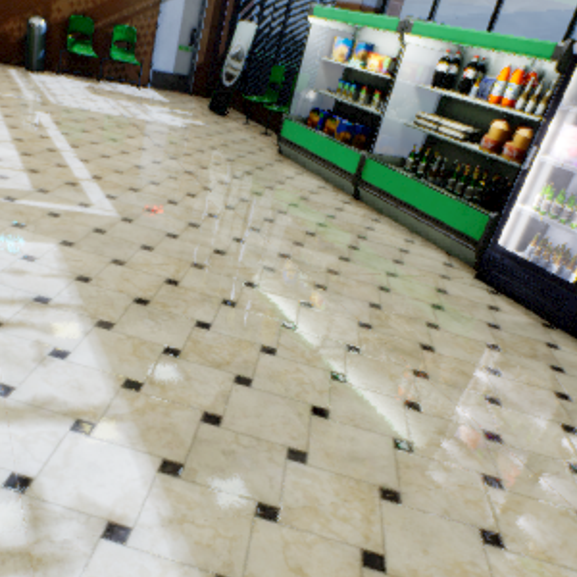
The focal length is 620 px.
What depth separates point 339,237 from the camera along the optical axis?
638cm

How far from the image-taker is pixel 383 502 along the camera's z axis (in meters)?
2.70

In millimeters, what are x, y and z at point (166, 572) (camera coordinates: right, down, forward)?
(-425, 983, 2014)

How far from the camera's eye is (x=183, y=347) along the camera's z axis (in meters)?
3.49

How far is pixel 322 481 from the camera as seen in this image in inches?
107

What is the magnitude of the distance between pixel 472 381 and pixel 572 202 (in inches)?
91.1

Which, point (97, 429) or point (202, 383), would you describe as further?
point (202, 383)

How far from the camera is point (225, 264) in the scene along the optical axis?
4882mm

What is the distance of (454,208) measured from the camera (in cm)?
662

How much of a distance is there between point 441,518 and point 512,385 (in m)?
1.69

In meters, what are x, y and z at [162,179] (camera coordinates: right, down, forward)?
(-1.42, -1.18, 6.77)

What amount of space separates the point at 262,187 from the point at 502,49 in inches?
111

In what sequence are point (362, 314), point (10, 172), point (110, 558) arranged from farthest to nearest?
point (10, 172) → point (362, 314) → point (110, 558)

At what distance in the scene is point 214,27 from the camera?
535 inches

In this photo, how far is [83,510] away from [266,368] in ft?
5.07

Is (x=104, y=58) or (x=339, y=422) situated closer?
(x=339, y=422)

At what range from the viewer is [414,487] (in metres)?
2.87

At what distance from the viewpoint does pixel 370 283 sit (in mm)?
5321

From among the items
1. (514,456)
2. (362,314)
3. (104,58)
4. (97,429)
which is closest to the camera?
(97,429)

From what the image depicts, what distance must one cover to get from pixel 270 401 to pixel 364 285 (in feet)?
7.32

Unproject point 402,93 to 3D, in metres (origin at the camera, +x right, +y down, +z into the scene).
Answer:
(1.43, -2.52, 8.63)

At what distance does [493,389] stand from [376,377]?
815 millimetres
